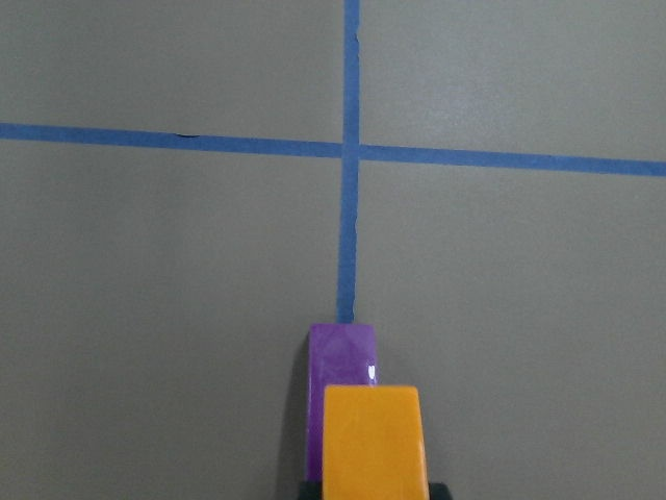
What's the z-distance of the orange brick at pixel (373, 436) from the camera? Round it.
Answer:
16 centimetres.
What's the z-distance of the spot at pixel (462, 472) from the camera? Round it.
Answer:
24 centimetres.
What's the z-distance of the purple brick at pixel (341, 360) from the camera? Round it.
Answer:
23 centimetres.
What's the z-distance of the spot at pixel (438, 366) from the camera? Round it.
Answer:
25 centimetres.
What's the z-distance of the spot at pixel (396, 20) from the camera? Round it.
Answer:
31 centimetres.
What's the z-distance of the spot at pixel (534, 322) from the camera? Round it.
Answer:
26 centimetres.
